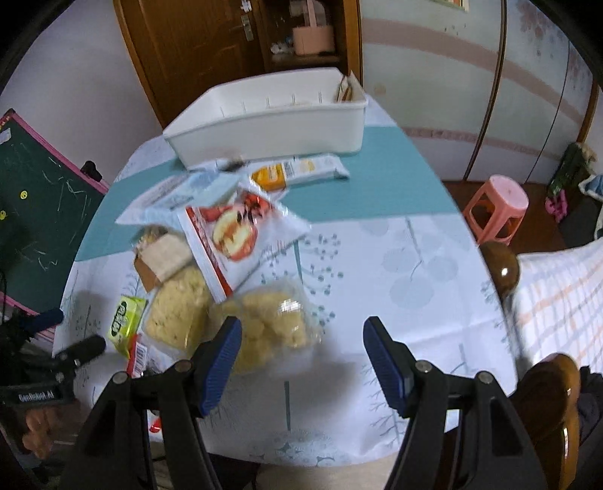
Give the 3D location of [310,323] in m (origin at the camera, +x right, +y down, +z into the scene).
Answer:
(0.007, 0.055, 0.192)

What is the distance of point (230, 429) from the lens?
147 millimetres

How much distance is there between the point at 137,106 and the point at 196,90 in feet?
1.397

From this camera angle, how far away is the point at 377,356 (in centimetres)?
9.1

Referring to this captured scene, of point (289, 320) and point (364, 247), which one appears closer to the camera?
point (289, 320)

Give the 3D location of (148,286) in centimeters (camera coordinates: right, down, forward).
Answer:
(-14.4, 2.5, 18.0)

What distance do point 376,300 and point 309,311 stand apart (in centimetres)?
6.0

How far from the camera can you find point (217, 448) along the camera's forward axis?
0.447ft

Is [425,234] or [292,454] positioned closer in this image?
[292,454]

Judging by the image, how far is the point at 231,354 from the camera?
0.317ft

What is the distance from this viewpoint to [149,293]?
0.228 metres

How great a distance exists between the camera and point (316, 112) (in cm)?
24.7

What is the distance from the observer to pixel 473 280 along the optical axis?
18.7 cm

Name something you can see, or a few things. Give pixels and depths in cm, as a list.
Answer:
- pale blue packet (176, 192): 24.9 cm
- orange-and-white bar (297, 172): 27.1 cm
- red-and-white fruit pouch (233, 233): 17.8 cm
- table (414, 263): 20.9 cm
- white bin (271, 120): 26.1 cm

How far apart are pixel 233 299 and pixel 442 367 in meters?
0.186

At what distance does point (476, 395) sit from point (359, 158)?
1.043ft

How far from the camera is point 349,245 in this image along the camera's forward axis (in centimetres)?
22.9

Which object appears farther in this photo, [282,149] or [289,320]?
[282,149]
